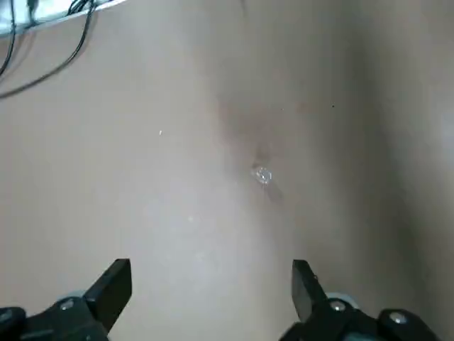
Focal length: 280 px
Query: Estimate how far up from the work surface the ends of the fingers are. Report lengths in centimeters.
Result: about 38 cm
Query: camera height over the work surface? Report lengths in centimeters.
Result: about 53 cm
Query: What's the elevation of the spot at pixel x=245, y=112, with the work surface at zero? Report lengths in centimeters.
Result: about 0 cm
